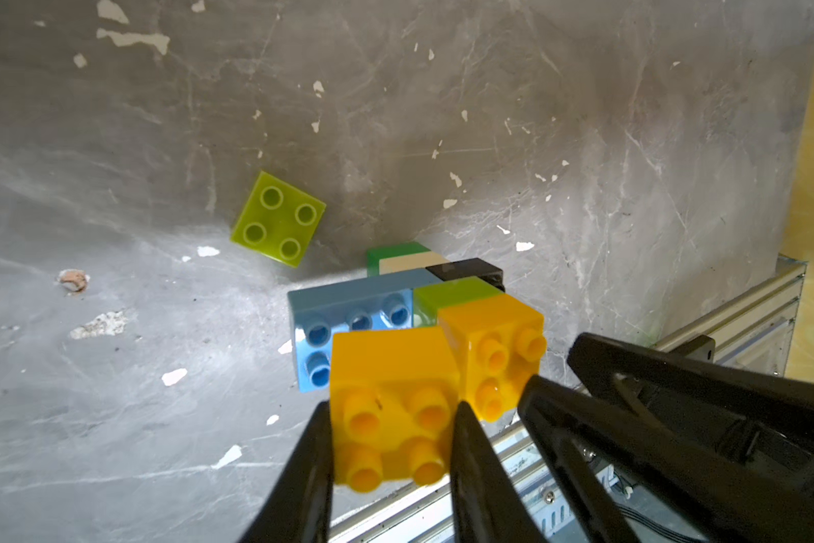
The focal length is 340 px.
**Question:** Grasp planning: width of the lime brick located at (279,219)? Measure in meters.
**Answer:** ~0.031 m.

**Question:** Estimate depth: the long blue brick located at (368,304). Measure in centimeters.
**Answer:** ~13.8 cm.

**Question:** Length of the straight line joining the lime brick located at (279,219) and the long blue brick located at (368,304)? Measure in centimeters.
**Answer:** ~5.3 cm.

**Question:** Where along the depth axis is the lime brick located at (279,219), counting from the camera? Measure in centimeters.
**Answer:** ~15.1 cm.

